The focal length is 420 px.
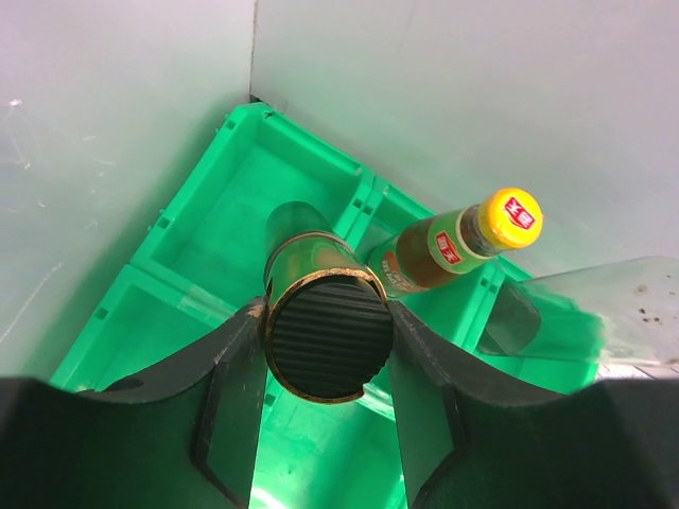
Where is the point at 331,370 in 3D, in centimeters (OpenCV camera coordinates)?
(0.0, 3.4, 12.6)

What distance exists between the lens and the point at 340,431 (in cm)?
35.9

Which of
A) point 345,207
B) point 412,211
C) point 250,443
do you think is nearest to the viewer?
point 250,443

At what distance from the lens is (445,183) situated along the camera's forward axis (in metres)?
0.37

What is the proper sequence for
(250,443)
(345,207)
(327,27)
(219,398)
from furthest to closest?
(345,207) → (327,27) → (250,443) → (219,398)

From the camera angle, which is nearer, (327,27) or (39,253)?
(39,253)

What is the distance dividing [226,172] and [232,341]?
0.27m

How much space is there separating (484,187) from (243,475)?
0.31 m

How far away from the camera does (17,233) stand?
184mm

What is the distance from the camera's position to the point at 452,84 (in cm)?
27.2

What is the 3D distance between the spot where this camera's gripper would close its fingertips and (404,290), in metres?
0.20

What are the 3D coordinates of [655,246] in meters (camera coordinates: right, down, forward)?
(0.245, -0.009, 0.311)

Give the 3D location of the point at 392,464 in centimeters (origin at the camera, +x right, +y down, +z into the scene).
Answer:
(4.6, 15.5, 31.0)

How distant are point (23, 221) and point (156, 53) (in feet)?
0.34

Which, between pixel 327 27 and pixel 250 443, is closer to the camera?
pixel 250 443

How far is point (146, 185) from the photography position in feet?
0.94

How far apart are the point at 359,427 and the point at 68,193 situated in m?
0.28

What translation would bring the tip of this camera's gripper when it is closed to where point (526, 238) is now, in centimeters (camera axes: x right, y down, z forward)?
(10.4, -2.9, 6.8)

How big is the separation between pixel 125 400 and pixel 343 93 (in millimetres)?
315

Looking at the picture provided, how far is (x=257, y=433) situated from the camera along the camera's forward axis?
0.398ft

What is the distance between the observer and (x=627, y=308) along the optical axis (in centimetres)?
23.5

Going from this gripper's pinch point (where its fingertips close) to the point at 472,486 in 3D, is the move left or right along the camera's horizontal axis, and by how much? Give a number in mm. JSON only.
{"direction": "right", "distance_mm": 23}

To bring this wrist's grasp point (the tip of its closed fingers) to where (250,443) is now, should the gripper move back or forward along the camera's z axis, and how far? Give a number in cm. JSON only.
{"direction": "back", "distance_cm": 3.7}

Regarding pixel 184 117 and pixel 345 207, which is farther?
pixel 345 207

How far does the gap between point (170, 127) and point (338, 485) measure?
309 millimetres

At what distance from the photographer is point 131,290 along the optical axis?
273mm

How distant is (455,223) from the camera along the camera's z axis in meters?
0.25
